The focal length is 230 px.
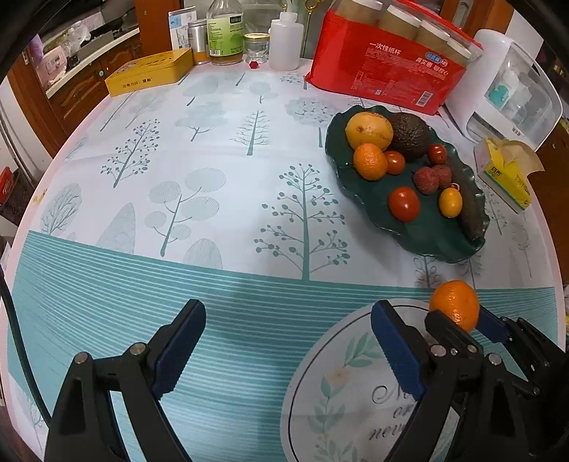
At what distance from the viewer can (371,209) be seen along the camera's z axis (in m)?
0.20

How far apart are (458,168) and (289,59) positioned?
0.35 m

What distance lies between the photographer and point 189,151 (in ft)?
0.79

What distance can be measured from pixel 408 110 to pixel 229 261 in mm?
424

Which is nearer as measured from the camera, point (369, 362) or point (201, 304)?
point (201, 304)

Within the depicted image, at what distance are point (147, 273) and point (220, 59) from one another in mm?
436

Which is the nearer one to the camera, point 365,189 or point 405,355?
point 405,355

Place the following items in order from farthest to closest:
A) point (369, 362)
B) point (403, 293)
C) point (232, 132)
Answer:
1. point (232, 132)
2. point (403, 293)
3. point (369, 362)

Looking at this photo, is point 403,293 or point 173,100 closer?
point 403,293

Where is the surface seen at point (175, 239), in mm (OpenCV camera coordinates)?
(-99, 7, 189)

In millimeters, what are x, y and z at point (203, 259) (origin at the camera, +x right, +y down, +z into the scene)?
(-69, 24, 183)

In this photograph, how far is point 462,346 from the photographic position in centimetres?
9.2

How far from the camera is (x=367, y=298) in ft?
0.59

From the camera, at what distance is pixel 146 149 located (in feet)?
0.79

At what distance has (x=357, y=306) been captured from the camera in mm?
176

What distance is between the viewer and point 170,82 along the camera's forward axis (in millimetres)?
327

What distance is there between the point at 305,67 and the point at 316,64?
0.11 metres

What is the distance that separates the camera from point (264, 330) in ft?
0.53

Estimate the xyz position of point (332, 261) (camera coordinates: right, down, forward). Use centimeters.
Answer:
(4.2, 2.7, 19.3)

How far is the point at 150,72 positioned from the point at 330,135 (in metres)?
0.37

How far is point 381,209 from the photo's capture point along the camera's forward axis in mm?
210

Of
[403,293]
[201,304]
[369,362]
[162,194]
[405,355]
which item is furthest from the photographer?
[162,194]

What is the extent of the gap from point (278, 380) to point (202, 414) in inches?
2.72
